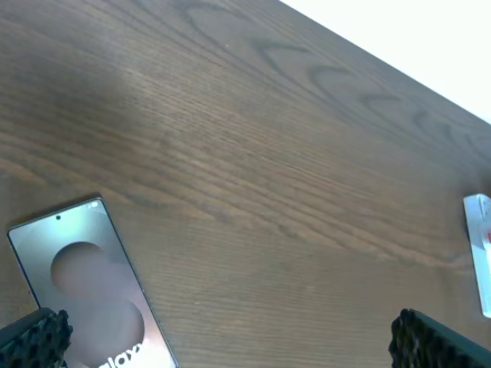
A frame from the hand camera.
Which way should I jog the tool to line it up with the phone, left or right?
left
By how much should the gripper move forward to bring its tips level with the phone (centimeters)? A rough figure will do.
17 cm
